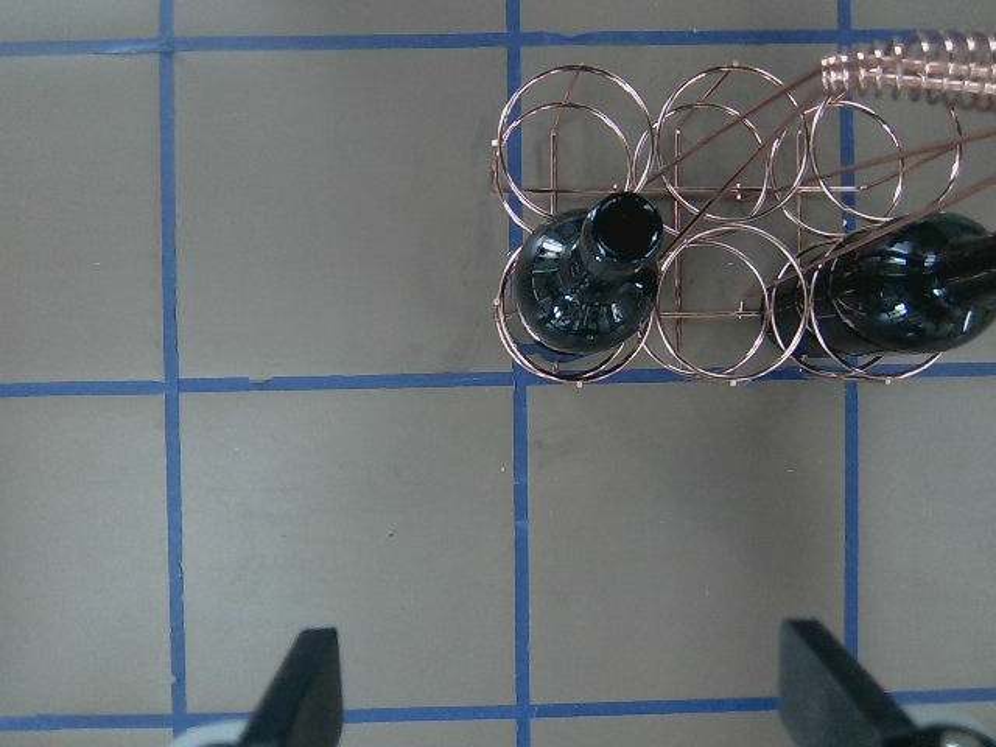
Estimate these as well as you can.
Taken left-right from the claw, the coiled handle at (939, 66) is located 10.3 cm right.
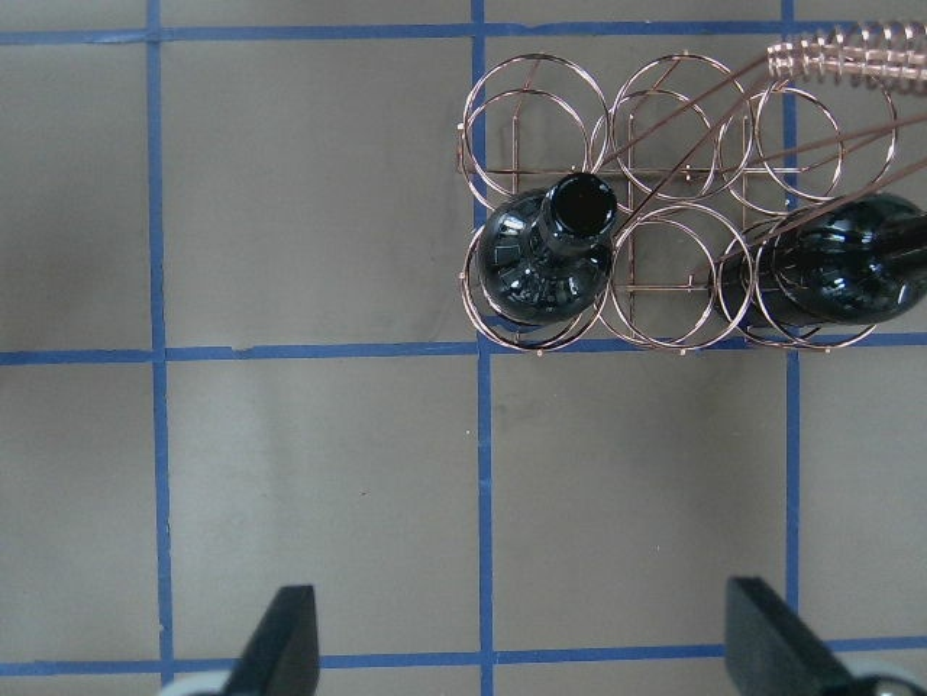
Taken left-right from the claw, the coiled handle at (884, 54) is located 10.4 cm right.
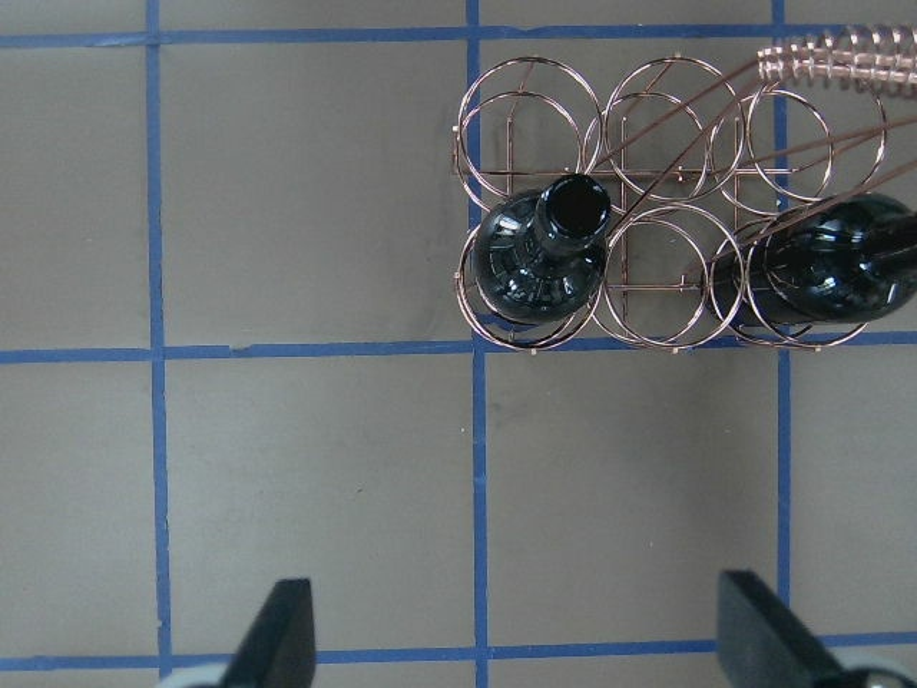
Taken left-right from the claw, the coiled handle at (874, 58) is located 10.5 cm right.
